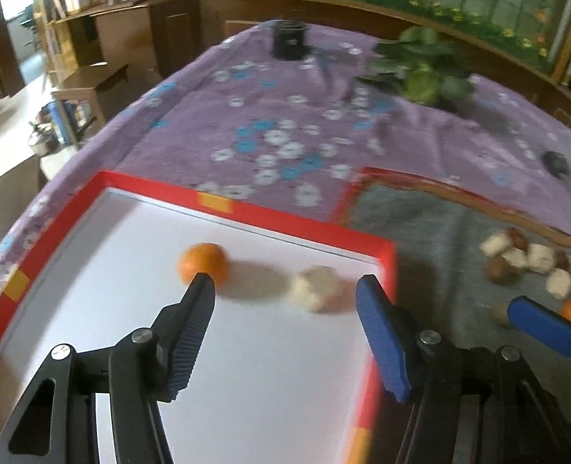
In the comparison between pixel column 244, row 13 and pixel column 196, row 45, the closer to the camera is pixel column 244, row 13.
Seen from the camera, pixel column 392, row 142 lies at a depth of 12 inches.
Measured from the camera, pixel column 268, row 285 is 8 inches away.
Pixel column 244, row 13 lies at a distance from pixel column 268, row 285 of about 53 inches.
The distance between the lens and pixel column 362, row 8 is 36 inches.
Comparing pixel column 165, row 55 and pixel column 357, row 269, the more distant object is pixel column 165, row 55.
